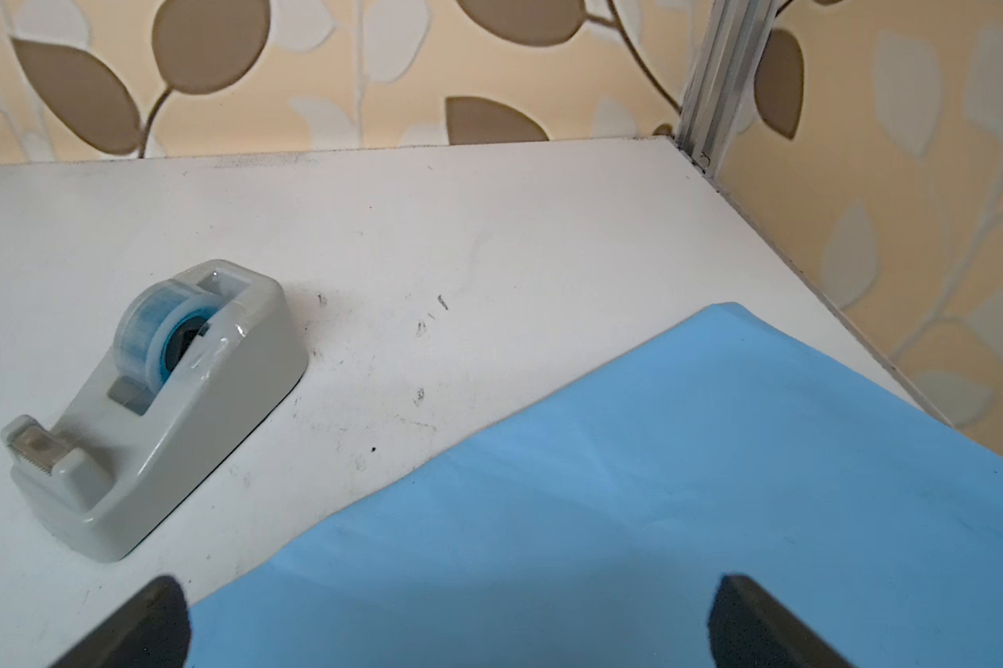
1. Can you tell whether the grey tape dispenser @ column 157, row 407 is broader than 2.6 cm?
Yes.
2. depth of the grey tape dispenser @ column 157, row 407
Approx. 20.5 cm.
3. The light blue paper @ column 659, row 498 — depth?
Approx. 21.8 cm.
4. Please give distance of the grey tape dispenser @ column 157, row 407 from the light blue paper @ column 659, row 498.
Approx. 20.3 cm.
